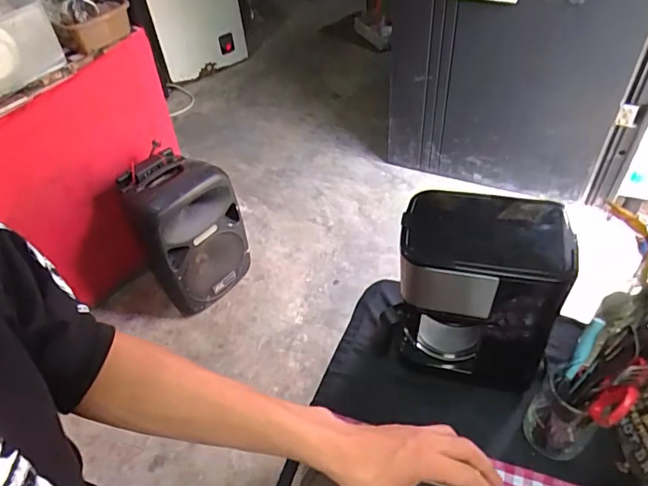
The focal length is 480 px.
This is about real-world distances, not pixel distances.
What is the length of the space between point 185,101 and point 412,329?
186.4cm

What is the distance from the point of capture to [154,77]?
1.318 metres

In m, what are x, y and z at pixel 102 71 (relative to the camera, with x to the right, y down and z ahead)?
(-0.585, -0.452, 1.269)

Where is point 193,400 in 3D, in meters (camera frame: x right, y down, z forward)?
(-0.103, 0.125, 0.382)

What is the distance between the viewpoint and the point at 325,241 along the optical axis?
1.779m

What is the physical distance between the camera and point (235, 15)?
2.075 m

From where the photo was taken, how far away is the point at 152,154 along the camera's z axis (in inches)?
54.95

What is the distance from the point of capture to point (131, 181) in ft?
4.373

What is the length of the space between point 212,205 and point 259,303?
1.275ft

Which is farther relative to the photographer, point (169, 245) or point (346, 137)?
point (346, 137)

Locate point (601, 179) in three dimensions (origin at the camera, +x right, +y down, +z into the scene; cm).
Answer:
(103.8, -23.7, 180.1)

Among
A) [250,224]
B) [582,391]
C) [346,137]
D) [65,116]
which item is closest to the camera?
[582,391]

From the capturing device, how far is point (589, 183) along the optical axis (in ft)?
6.071

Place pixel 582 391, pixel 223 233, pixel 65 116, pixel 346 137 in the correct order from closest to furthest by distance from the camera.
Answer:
pixel 582 391, pixel 65 116, pixel 223 233, pixel 346 137

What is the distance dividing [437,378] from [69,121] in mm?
1148

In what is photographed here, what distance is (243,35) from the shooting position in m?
2.197

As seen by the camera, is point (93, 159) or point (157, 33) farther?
point (157, 33)

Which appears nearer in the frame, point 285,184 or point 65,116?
point 65,116

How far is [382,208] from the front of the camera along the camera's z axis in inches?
74.85

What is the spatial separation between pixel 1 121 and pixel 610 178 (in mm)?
1967

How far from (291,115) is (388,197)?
60.6 cm

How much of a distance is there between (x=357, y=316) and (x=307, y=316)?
2.603 ft

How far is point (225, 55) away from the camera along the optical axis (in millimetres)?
2262
